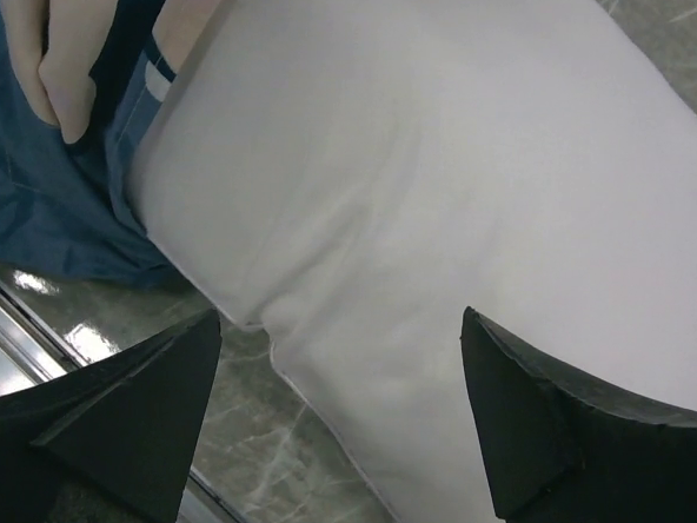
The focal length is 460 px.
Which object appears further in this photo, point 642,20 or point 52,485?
point 642,20

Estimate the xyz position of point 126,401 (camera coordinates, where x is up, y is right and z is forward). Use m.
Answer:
(-0.027, -0.044, 0.091)

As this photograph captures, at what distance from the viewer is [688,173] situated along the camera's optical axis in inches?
8.49

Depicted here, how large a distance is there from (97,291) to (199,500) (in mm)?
165

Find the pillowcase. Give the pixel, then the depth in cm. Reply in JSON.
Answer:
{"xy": [245, 197], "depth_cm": 21.1}

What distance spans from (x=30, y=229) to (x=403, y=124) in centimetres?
25.6

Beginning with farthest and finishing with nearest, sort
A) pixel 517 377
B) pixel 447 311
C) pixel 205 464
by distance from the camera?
pixel 205 464
pixel 447 311
pixel 517 377

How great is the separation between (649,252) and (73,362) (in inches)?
14.06

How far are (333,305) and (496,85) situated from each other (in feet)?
0.411

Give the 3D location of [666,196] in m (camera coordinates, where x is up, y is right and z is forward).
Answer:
(0.030, 0.146, 0.209)

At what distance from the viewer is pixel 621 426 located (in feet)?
0.196

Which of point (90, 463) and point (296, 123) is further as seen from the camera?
point (296, 123)

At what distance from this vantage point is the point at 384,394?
7.88 inches

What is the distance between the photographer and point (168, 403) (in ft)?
0.363

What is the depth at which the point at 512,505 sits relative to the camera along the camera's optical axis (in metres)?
0.099

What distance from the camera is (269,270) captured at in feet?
0.703

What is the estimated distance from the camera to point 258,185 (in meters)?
0.209

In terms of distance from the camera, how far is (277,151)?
0.205 m
